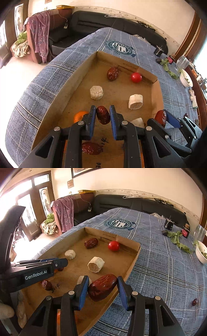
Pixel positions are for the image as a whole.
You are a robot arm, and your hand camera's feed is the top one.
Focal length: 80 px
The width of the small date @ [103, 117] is 2 cm.
